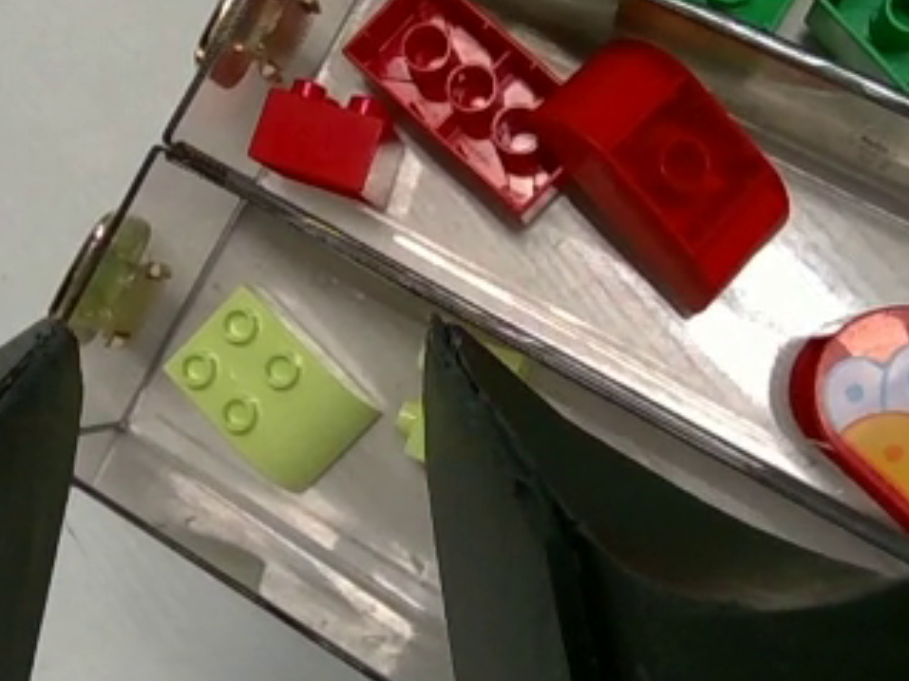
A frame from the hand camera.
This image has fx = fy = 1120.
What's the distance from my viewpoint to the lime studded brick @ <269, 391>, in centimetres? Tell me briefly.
Estimated at 29.1 centimeters.
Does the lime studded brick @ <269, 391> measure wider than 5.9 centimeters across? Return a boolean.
False
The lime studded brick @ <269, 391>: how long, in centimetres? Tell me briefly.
About 4.8 centimeters.
